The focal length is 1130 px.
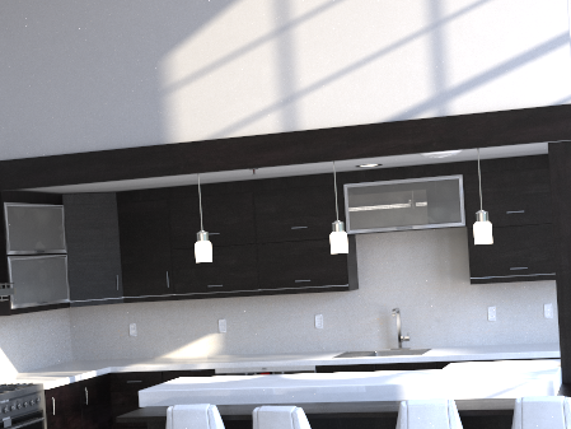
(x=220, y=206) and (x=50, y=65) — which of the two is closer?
(x=50, y=65)

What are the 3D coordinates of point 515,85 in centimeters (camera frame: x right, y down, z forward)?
(127, -71, 632)

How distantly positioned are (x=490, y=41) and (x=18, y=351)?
4.54 meters

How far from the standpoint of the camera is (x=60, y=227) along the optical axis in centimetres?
888

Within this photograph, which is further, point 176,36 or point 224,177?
point 224,177

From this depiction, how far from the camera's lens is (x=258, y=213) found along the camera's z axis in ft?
29.0

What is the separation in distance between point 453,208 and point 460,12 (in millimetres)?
2268

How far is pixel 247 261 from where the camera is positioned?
8854 millimetres

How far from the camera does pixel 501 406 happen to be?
5435 mm

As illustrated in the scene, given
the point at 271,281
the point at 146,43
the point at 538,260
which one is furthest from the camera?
the point at 271,281

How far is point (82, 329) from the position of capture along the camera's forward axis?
962 centimetres

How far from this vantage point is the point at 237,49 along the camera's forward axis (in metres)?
6.79

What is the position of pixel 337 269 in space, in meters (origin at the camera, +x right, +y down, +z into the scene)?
(0.40, 0.42, 8.64)

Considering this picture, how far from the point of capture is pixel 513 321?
8586 millimetres

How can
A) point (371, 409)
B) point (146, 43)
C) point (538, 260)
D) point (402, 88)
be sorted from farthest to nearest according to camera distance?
point (538, 260), point (146, 43), point (402, 88), point (371, 409)

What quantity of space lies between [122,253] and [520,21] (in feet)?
13.5

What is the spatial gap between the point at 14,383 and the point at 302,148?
113 inches

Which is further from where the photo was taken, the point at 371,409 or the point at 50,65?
the point at 50,65

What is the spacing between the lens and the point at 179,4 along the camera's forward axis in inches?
272

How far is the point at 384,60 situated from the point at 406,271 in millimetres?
2675

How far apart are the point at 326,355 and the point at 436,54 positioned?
2.97m

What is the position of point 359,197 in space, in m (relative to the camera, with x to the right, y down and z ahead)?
(0.56, -0.12, 8.60)

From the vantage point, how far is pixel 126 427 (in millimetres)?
8778
